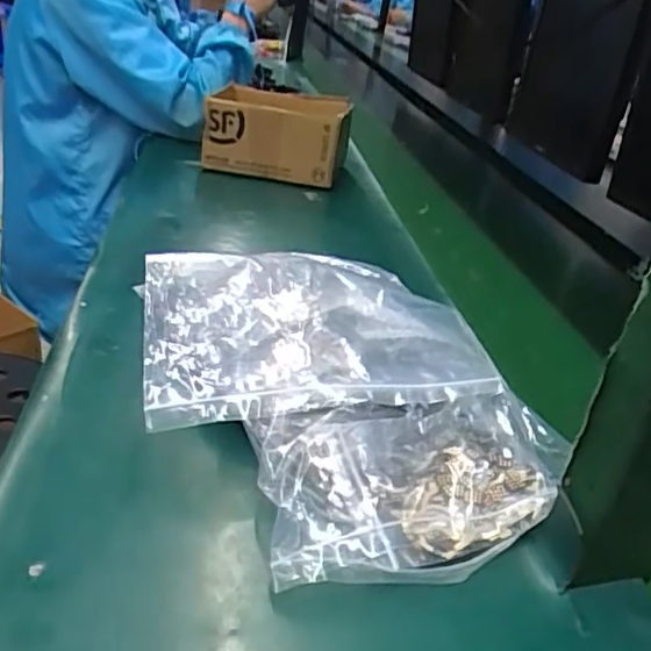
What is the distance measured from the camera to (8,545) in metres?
0.350

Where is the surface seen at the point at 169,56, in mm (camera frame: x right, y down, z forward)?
(-256, -440, 1105)

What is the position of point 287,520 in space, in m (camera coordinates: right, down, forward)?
(-0.020, 0.103, 0.357)

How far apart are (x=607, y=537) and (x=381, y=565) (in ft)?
0.384

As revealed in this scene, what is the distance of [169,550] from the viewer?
365 millimetres

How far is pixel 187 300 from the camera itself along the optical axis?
0.452 meters

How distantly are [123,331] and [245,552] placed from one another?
0.829ft

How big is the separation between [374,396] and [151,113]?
34.72 inches

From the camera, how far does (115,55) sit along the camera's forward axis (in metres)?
1.095

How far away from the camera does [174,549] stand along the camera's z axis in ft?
1.203

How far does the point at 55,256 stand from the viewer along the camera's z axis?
1.299 metres

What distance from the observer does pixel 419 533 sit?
380mm

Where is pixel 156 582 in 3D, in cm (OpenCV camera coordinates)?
(-8.6, 13.2, 34.5)

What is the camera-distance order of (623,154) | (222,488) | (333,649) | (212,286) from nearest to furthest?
(333,649)
(222,488)
(212,286)
(623,154)

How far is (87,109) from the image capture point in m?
1.252

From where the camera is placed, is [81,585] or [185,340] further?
[185,340]

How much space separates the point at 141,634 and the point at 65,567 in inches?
2.30

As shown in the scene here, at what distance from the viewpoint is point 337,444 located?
16.25 inches

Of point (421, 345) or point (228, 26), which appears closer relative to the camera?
point (421, 345)

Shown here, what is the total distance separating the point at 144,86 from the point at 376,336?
81.6cm

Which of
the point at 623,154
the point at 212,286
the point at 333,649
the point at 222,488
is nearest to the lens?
the point at 333,649

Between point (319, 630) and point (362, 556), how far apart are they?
41 mm

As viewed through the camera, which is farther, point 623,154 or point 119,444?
point 623,154
